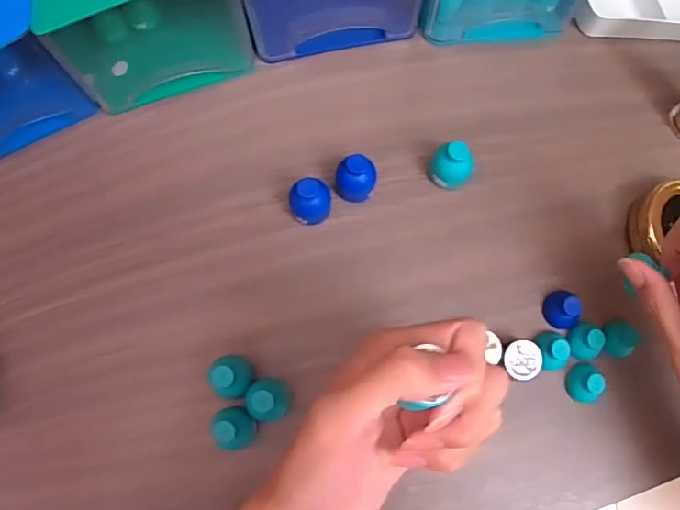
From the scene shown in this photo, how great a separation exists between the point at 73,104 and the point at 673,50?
0.482m

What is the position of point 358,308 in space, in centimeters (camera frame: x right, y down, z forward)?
(1.1, 3.3, 35.2)

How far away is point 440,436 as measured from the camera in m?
0.229

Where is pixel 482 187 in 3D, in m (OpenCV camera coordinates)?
(0.095, -0.048, 0.373)

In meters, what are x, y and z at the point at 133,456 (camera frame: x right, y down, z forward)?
(-0.135, 0.126, 0.332)

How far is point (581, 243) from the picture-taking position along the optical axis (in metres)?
0.365

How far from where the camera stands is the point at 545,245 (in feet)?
1.196

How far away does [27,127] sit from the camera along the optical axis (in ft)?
1.236

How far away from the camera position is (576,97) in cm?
39.3

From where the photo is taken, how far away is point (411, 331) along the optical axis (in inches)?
9.42

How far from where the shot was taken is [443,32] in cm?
39.2

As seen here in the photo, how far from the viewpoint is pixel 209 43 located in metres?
0.390

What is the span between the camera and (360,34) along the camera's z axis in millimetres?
393
